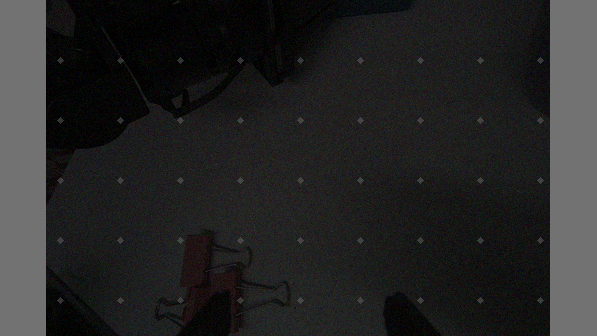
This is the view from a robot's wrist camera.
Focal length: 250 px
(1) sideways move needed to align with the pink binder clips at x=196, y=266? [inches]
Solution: left 4.7
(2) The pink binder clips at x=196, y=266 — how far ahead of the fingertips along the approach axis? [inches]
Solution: 5.1
